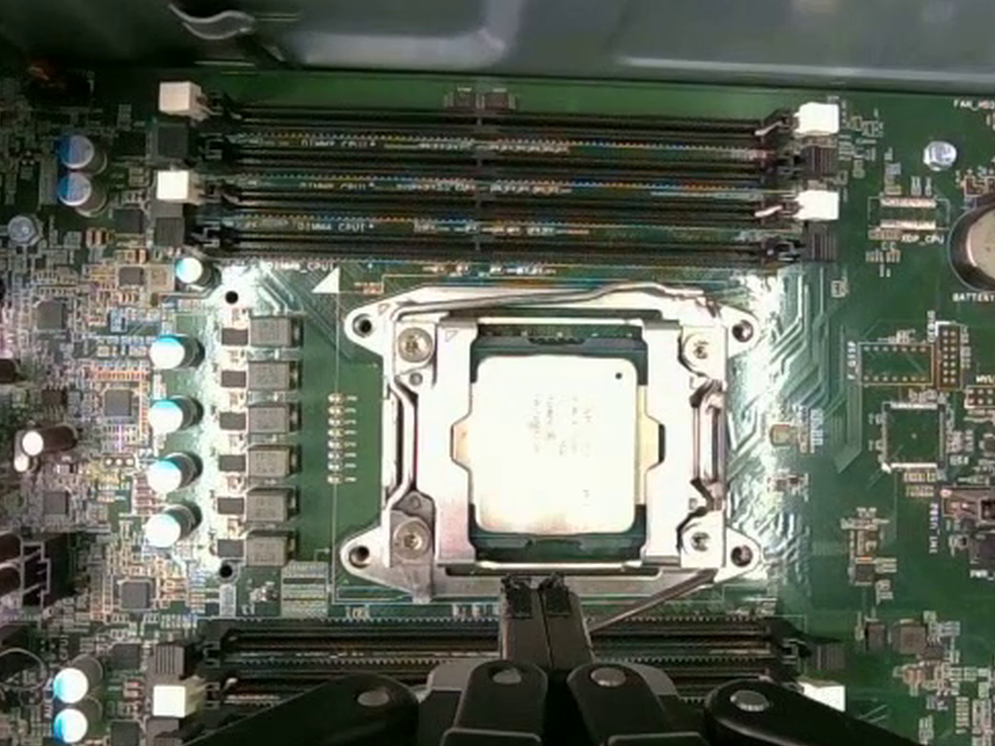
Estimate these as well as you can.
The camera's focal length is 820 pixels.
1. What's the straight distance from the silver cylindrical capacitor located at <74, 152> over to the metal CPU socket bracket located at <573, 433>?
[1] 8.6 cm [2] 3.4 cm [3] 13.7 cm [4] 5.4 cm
3
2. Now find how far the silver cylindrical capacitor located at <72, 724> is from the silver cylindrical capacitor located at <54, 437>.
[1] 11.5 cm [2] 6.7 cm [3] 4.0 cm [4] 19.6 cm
2
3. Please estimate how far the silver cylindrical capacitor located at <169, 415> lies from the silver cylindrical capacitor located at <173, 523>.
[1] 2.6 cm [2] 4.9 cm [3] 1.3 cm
1
